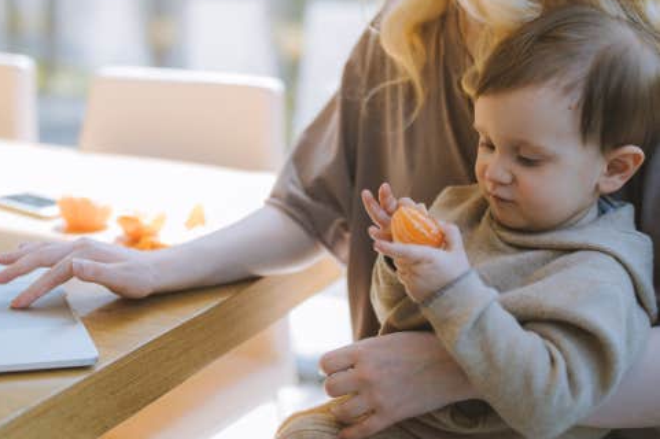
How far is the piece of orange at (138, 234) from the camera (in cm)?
151.3
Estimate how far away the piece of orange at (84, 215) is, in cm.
157.8
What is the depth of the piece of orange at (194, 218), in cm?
161.7
